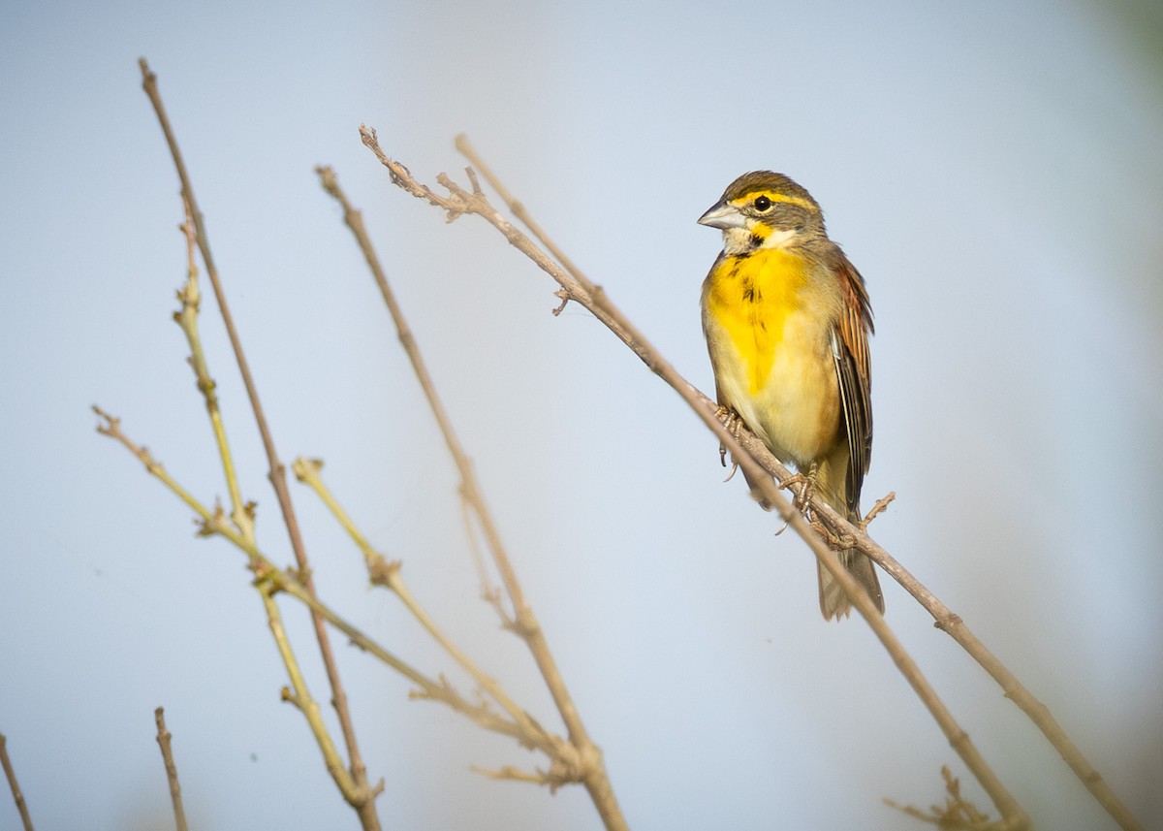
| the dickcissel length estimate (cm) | 14 |
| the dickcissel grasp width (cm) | 5 |
